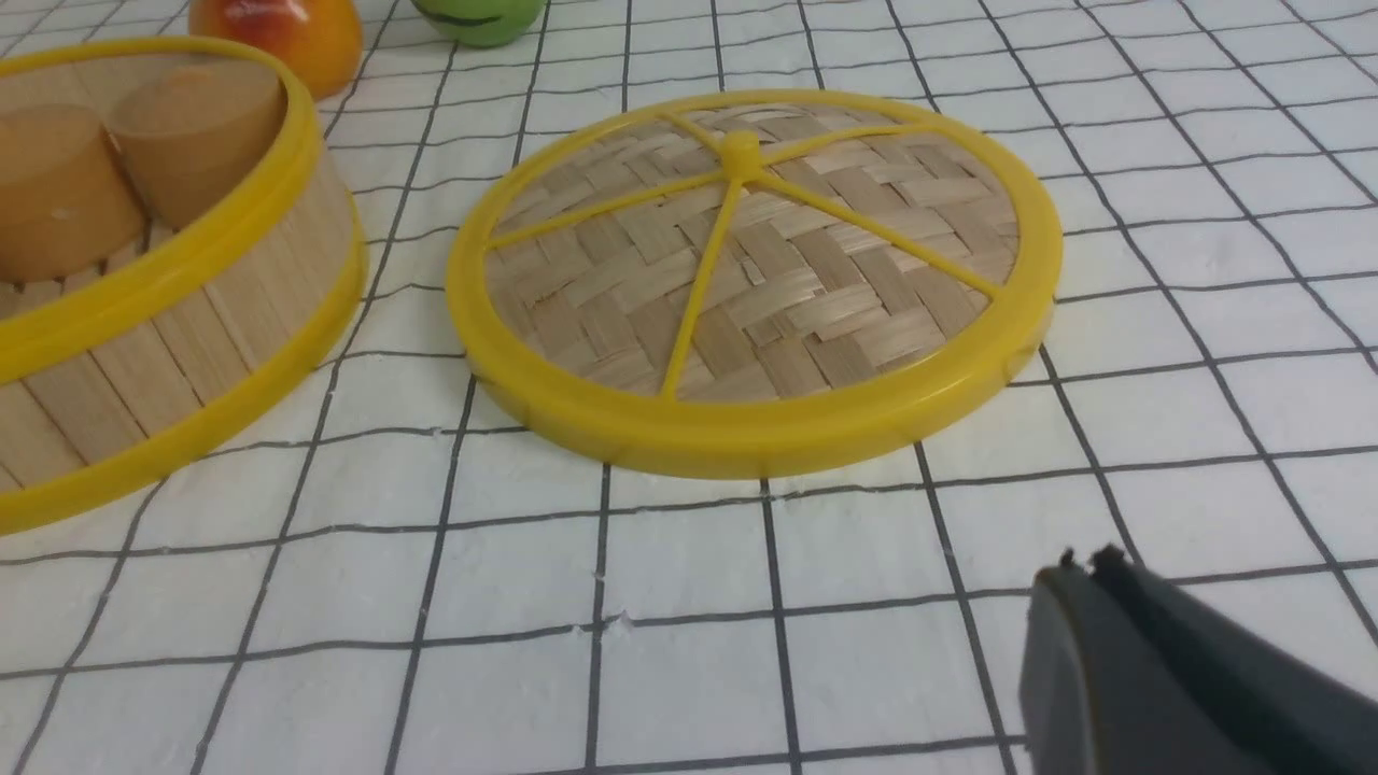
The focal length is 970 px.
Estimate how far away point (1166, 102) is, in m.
0.436
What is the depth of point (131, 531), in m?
0.304
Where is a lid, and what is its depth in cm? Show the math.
Position in the image: (691, 308)
Edges: (485, 294), (1046, 201)
Apparent span = sqrt((1046 - 485)^2 + (294 - 201)^2) = 569 px
Real span: about 20.3 cm
Distance = focal length * real span / apparent span = 970 * 20.3 / 569 = 34.6 cm
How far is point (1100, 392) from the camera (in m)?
0.310
